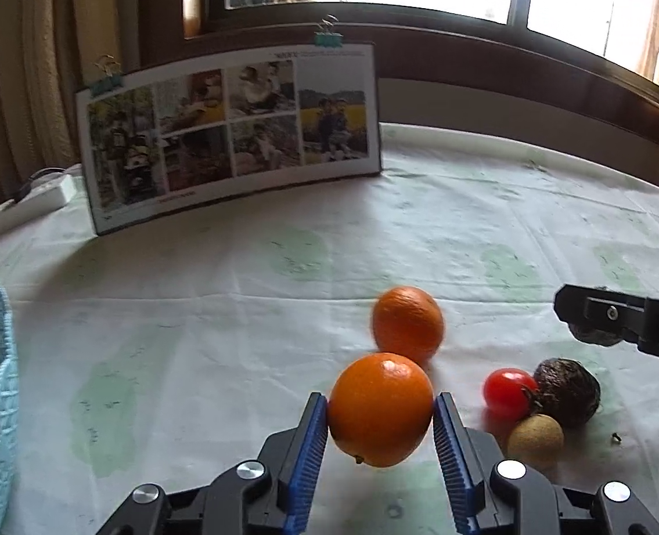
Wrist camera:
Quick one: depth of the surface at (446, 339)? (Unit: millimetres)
188 mm.
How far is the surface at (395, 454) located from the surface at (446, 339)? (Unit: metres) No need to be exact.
0.10 m.
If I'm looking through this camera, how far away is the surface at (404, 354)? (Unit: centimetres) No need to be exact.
16 cm.
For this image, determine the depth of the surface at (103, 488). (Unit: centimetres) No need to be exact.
12 cm.
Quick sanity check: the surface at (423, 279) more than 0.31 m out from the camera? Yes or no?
No.
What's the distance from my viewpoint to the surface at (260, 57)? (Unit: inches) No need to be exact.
11 in.
